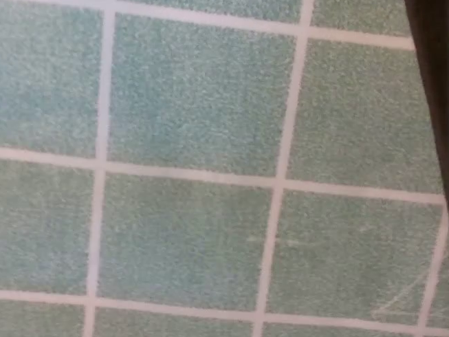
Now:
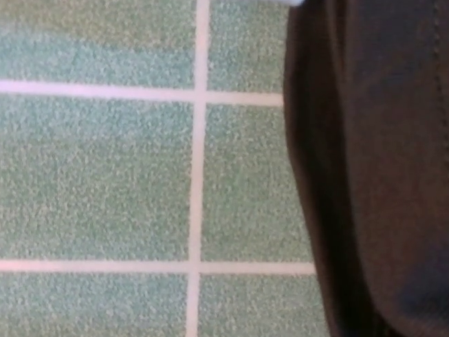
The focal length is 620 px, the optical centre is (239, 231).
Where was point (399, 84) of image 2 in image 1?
out of view
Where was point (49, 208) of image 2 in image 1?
out of view
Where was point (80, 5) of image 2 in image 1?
out of view
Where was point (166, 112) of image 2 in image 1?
out of view
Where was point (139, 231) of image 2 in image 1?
out of view
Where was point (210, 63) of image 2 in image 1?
out of view
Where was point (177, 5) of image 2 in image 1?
out of view
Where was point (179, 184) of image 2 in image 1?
out of view
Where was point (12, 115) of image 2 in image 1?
out of view
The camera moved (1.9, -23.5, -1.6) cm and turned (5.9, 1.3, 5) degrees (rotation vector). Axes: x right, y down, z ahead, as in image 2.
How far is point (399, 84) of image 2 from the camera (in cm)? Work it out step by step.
In image 1: out of view, so can't triangulate
Depth ≈ 12.5 cm
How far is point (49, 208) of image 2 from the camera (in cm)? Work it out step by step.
In image 1: out of view, so can't triangulate
Depth ≈ 13.5 cm
